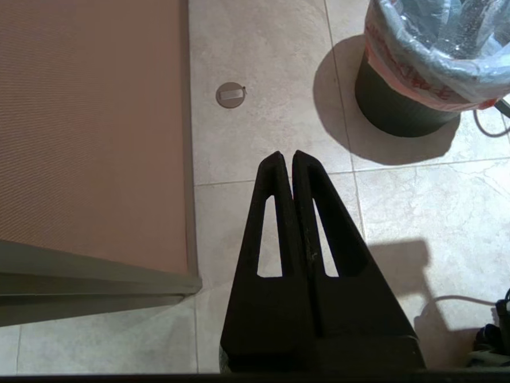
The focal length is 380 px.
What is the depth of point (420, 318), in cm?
62.7
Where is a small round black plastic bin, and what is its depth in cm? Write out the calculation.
Position in the image: (394, 112)
Endpoints: (356, 82), (435, 130)
Size in the image = sqrt((435 - 356)^2 + (130 - 82)^2) = 92 px
Real size ≈ 17.3 cm
Distance = focal length * real size / size in the image = 380 * 17.3 / 92 = 71.5 cm
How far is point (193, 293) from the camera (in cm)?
62.3
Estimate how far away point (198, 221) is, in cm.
67.4
